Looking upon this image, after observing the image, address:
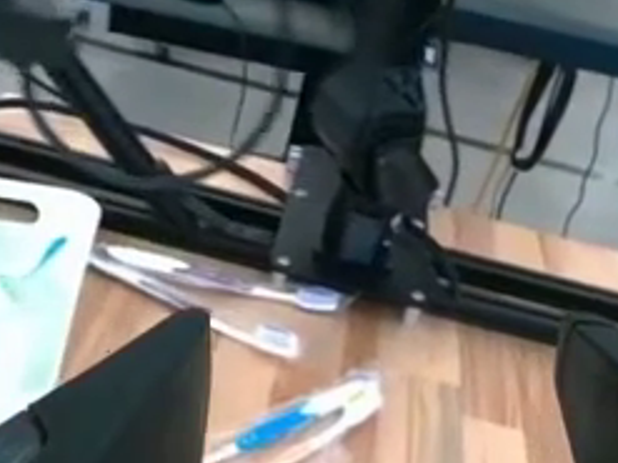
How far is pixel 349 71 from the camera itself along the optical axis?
567mm

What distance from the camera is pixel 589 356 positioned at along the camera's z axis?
0.093 m

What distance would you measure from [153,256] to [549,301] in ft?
1.091

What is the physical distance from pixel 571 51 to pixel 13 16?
2.614 ft

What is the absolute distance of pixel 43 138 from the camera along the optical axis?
0.704 m

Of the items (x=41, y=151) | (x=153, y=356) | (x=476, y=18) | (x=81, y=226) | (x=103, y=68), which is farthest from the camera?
(x=103, y=68)

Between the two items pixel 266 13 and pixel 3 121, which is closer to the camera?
pixel 3 121

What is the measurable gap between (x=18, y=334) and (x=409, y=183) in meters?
0.288

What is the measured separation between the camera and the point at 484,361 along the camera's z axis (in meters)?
0.618

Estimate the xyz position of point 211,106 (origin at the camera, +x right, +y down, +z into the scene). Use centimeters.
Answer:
(-33.9, -43.7, 282.0)

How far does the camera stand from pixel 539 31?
97.3 centimetres

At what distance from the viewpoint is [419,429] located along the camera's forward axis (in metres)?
0.544

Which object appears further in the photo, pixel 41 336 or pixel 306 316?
pixel 306 316

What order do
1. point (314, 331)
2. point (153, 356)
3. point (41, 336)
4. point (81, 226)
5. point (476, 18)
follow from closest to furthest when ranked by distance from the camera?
point (153, 356)
point (41, 336)
point (81, 226)
point (314, 331)
point (476, 18)

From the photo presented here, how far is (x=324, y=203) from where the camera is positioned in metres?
0.675

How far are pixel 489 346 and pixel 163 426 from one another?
0.578 m

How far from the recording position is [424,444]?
534 mm

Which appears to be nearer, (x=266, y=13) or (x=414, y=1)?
(x=414, y=1)

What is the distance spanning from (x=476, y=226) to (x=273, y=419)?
0.341 meters

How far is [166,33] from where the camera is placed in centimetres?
93.9

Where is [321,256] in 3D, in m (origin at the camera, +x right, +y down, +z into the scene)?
(0.010, 0.019, 0.648)

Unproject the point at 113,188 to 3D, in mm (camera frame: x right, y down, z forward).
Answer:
(-160, -35, 665)
